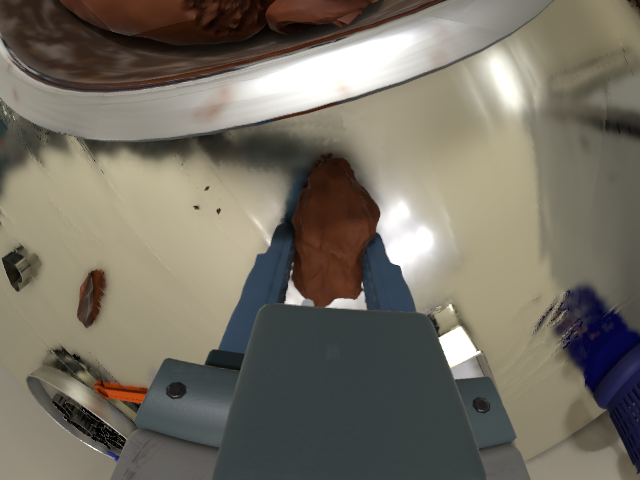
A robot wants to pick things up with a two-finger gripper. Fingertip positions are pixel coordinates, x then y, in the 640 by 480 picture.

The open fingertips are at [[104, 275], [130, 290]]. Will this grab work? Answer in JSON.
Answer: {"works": false, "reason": "misses"}

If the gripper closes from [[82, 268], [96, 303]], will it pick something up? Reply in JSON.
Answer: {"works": false, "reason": "finger_hits_object"}

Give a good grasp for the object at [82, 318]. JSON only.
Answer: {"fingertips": [[71, 292], [110, 304]]}

